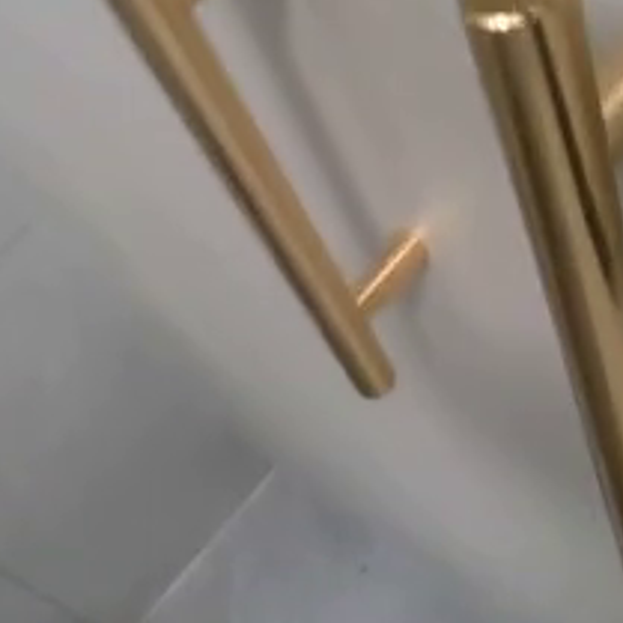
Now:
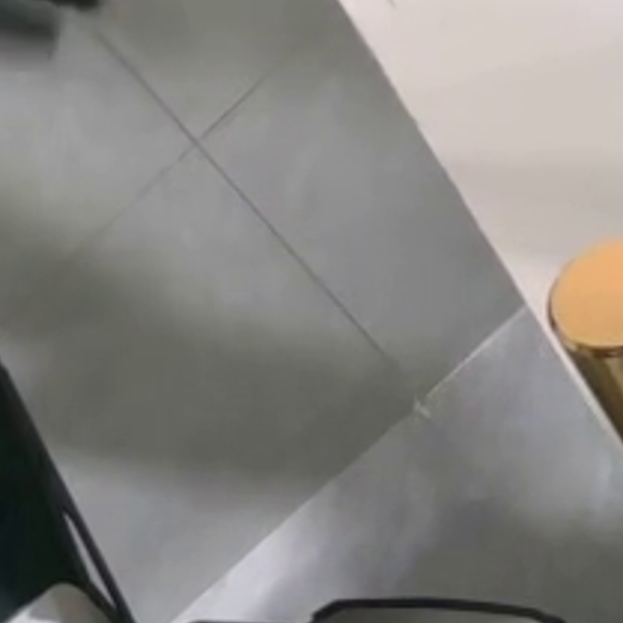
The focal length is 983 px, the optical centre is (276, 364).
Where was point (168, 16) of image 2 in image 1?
out of view
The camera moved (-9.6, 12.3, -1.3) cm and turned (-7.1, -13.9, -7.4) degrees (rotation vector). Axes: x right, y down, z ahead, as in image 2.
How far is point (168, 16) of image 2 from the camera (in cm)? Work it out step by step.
In image 1: out of view, so can't triangulate
Depth by eye ~ 76.8 cm
